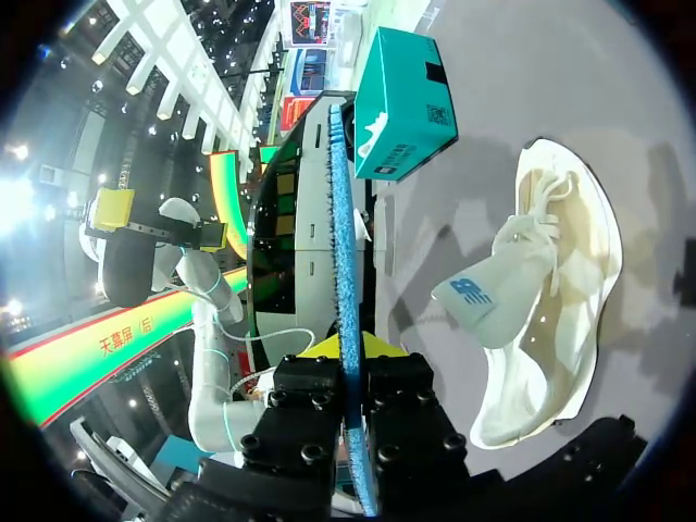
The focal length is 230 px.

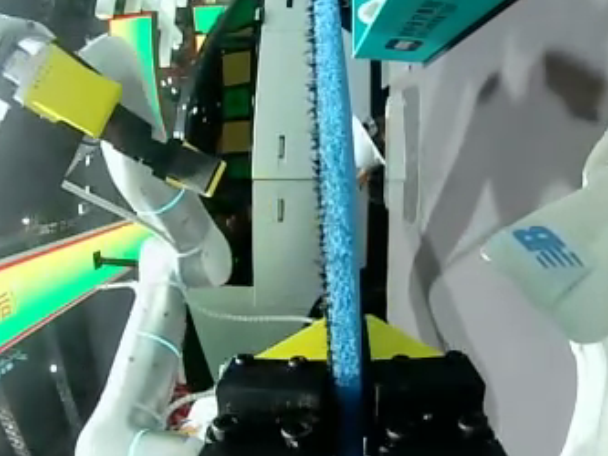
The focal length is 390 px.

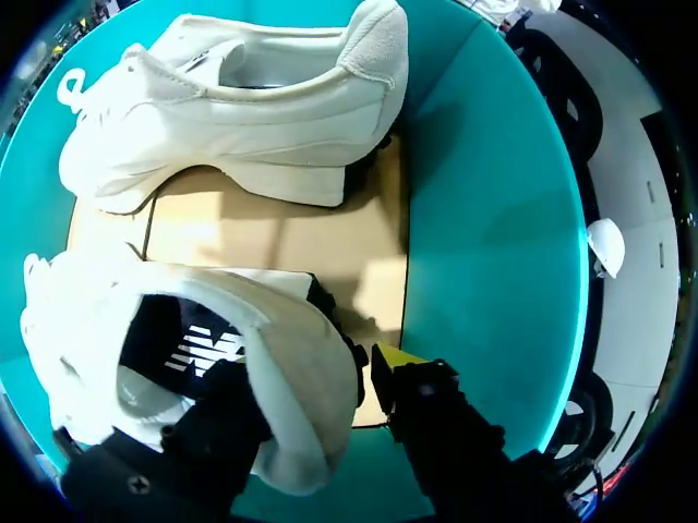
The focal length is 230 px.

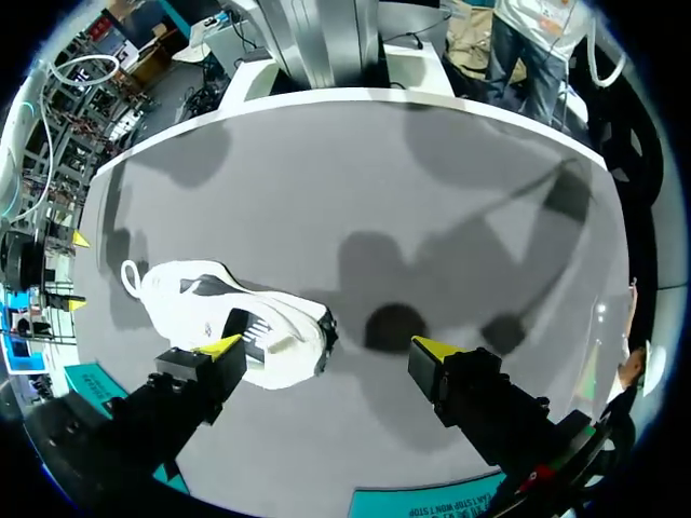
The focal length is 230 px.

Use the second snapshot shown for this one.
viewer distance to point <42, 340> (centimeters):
511.5
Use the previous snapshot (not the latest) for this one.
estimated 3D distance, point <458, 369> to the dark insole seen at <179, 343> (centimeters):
15.1
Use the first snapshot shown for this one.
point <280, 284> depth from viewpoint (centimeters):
265.5
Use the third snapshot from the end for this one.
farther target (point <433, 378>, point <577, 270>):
point <577, 270>
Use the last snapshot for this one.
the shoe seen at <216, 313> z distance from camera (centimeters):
18.7
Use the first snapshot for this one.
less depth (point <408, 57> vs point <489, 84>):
point <489, 84>
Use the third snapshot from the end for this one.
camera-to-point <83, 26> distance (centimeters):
556.8
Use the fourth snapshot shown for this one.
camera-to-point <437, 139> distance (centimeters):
27.6
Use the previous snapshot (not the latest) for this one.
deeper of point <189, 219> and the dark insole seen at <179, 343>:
point <189, 219>
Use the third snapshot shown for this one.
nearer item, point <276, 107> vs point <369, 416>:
point <276, 107>
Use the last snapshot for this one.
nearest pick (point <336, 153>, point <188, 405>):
point <188, 405>
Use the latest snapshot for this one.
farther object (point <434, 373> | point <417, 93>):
point <417, 93>
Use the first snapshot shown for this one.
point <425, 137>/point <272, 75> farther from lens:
point <272, 75>
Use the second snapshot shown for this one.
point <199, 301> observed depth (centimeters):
281.1
